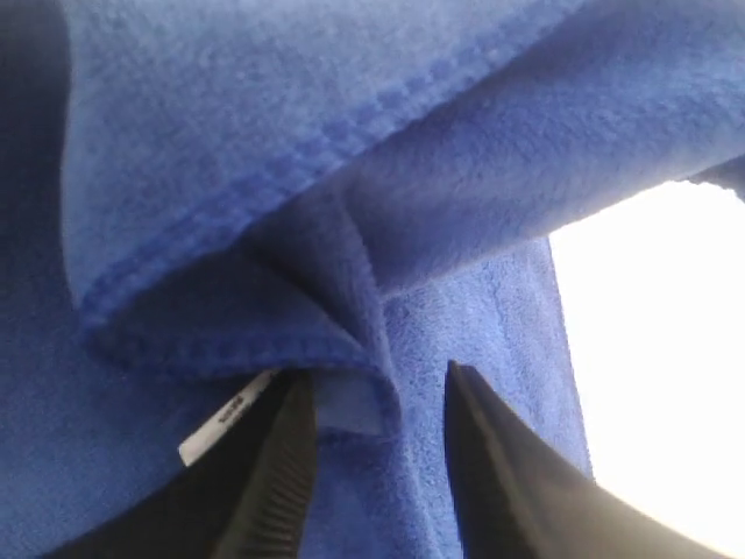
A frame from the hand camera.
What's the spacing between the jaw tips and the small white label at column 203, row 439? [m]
0.042m.

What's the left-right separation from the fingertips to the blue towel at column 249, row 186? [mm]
Close to 17mm left.

